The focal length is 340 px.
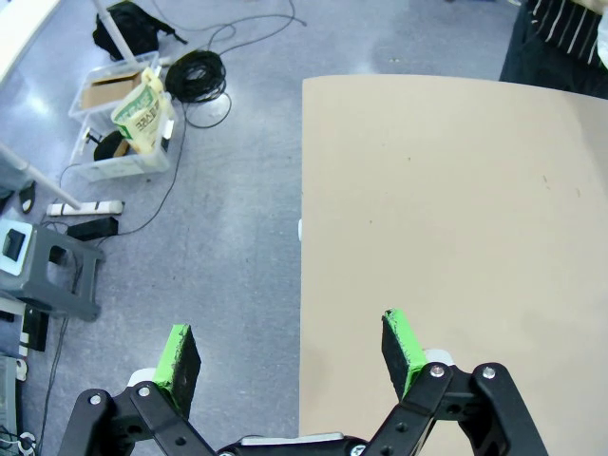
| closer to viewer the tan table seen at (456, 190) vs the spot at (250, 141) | tan table seen at (456, 190) |
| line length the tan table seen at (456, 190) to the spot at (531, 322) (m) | 0.180 |
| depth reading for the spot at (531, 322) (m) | 0.319 |
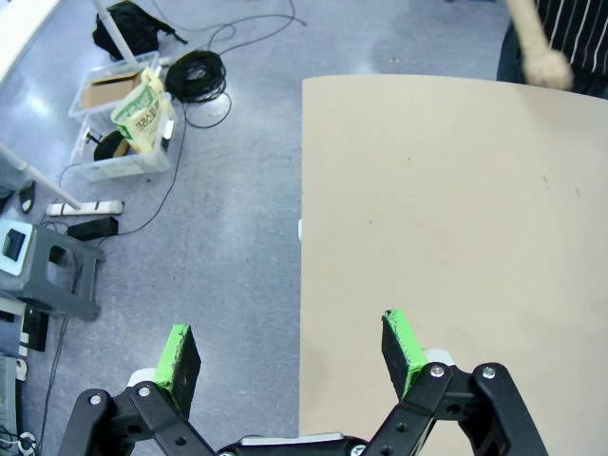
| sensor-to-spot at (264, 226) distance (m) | 1.423 |
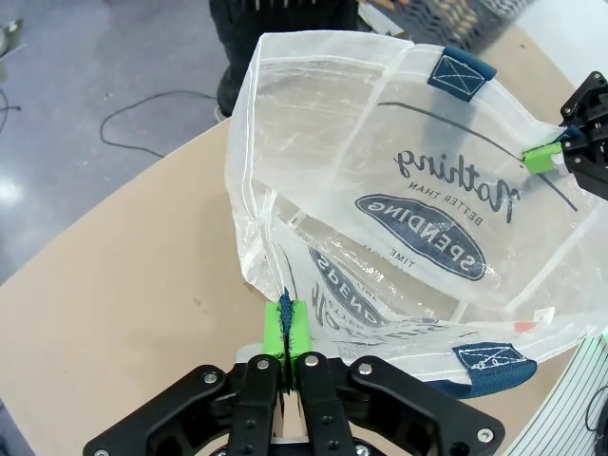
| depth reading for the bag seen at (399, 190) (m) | 0.271 |
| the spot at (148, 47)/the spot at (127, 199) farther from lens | spot at (148, 47) |
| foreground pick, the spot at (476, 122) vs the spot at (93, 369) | spot at (476, 122) |
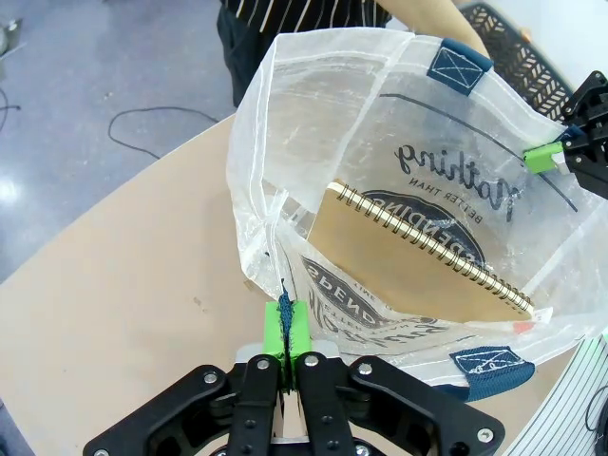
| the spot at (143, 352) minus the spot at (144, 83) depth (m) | -1.146 |
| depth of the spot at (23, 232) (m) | 1.206 |
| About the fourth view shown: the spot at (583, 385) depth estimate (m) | 0.387 |
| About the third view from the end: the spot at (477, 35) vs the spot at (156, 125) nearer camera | spot at (156, 125) |
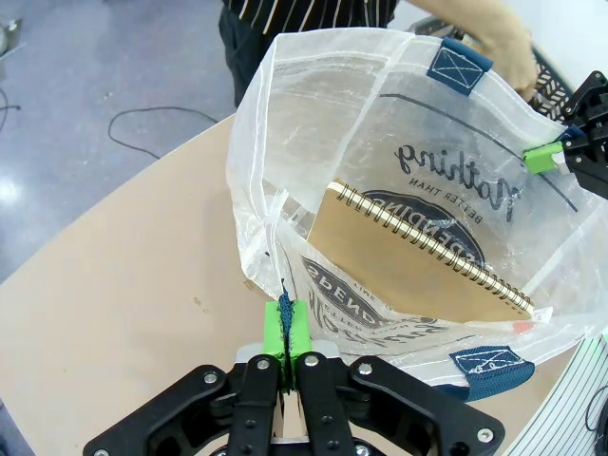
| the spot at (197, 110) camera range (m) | 1.469 |
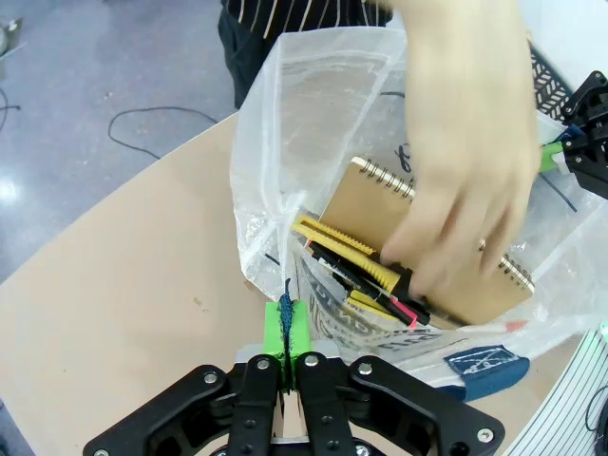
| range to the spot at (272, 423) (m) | 0.078 |
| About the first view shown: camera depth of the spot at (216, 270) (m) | 1.382 |
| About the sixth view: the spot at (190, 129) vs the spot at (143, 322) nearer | spot at (143, 322) |
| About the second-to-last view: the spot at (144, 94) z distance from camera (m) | 1.465 |
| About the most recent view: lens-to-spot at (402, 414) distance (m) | 0.087 |
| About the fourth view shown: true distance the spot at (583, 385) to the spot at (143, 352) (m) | 0.650 |
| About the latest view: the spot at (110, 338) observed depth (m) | 0.335 |
